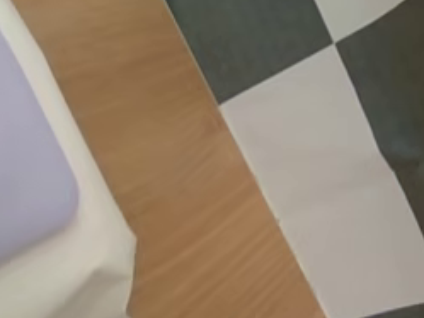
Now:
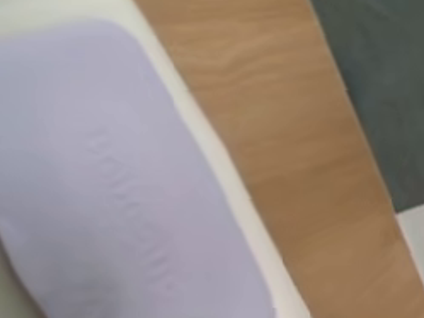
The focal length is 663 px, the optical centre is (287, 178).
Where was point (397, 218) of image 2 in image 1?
[220, 109]
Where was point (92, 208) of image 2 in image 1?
out of view
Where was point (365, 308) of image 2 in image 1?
[191, 192]
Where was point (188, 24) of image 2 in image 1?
out of view
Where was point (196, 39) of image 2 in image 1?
out of view
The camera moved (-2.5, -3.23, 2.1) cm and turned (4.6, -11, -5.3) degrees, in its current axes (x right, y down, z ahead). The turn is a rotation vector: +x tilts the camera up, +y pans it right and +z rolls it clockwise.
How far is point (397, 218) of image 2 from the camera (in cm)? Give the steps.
Same point in image 1: (220, 109)
Lens distortion: small
Corrected for the turn = (220, 109) rotated by (-4.6, 11, 5.3) degrees = (352, 163)
Parallax in y = 163 − 218 = -55 px
Pixels from centre = 163 − 178 = -15 px
Depth = (focal length × move down − pixels from centre × move ahead) ÷ parallax = (663 × (-3.23) − (-15) × 2.1) ÷ (-55) = (-2141.49 − (-31.5)) ÷ (-55) = -2109.99 ÷ (-55) = 38.4 cm
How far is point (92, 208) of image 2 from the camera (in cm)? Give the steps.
Same point in image 1: out of view, so can't triangulate
Depth ≈ 17.3 cm
